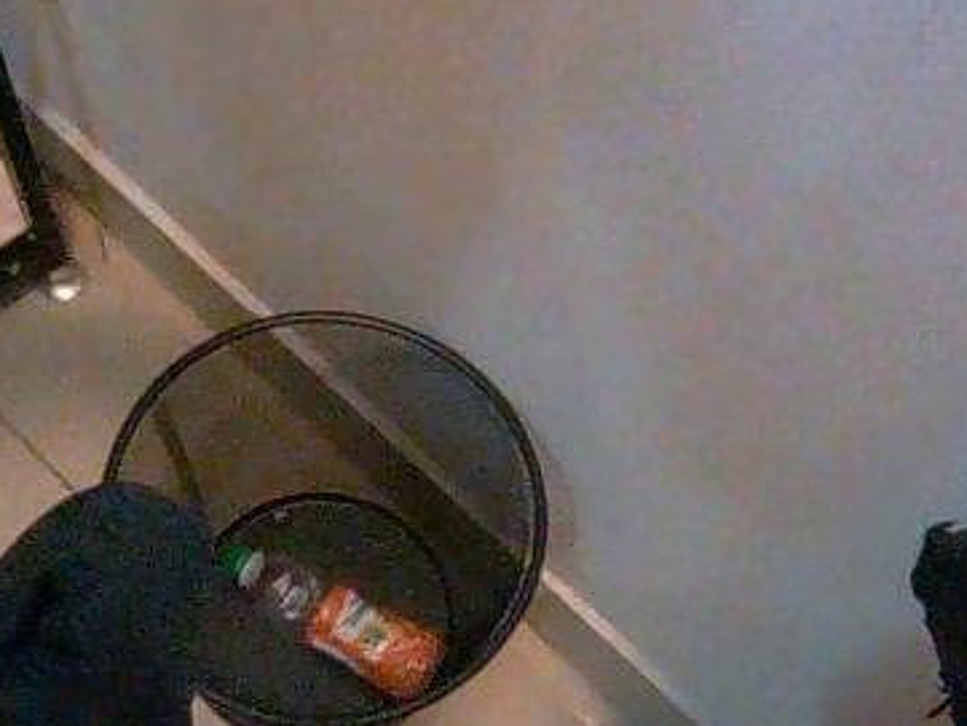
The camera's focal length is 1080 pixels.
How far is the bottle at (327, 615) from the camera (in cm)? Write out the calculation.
Actual size ≈ 5.1 cm
Edge pixels: (311, 647), (344, 586)
Size in the image = √((344 − 311)² + (647 − 586)²) = 69 px
Distance from the camera = focal length × actual size / size in the image = 1080 × 5.1 / 69 = 79.8 cm
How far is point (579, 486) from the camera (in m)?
0.699
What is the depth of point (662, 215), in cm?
47.2
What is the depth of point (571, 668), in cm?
87.6
